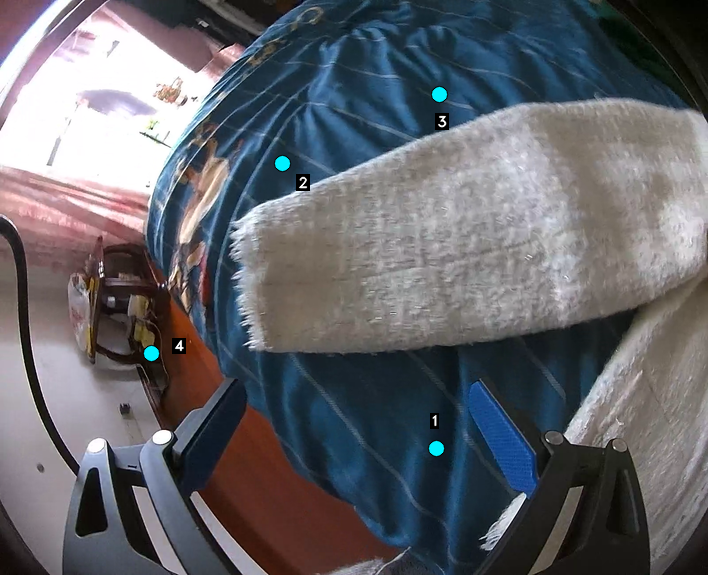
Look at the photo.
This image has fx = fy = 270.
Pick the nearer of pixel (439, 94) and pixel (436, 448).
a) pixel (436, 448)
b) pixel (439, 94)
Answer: a
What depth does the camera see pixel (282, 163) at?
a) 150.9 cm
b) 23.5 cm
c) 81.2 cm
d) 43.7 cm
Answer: b
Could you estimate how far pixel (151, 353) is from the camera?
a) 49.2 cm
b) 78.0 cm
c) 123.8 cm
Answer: c
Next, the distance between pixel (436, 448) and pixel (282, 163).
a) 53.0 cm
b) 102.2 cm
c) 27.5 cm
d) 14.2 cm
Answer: c
